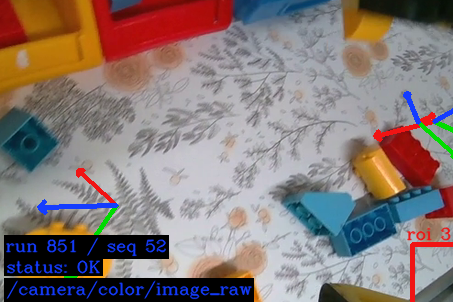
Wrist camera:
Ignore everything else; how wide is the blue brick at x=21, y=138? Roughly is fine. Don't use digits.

four centimetres

